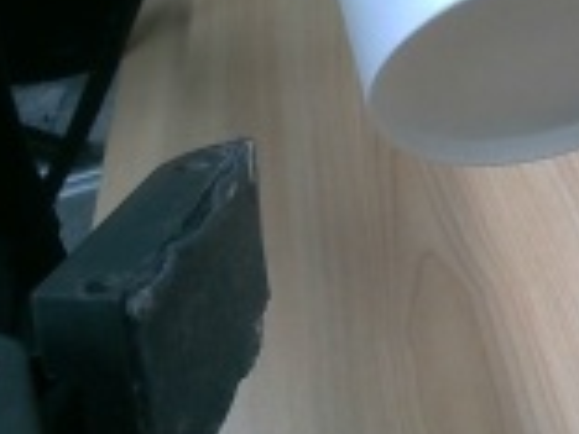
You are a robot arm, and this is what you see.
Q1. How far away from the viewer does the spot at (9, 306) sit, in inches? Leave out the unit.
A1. 15.2

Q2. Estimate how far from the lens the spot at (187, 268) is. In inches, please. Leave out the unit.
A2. 2.9

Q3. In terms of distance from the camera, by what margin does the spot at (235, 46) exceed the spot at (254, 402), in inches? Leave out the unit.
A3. 5.4

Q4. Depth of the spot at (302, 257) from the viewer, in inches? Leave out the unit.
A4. 11.7

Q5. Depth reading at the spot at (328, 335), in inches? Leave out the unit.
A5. 10.6

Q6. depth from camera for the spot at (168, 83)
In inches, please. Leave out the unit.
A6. 15.6

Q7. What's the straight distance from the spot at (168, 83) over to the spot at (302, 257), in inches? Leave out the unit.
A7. 5.5

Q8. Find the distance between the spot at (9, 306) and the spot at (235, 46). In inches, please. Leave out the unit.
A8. 6.0

